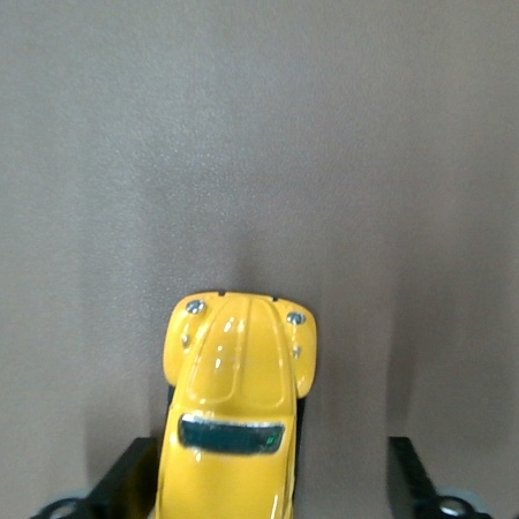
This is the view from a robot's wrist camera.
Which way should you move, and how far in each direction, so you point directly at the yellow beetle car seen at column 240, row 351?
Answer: 0.7 cm to the left; 4.6 cm up
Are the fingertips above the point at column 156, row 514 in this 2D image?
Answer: yes
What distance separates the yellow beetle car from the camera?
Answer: 12.7 cm
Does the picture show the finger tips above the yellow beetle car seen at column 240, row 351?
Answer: no
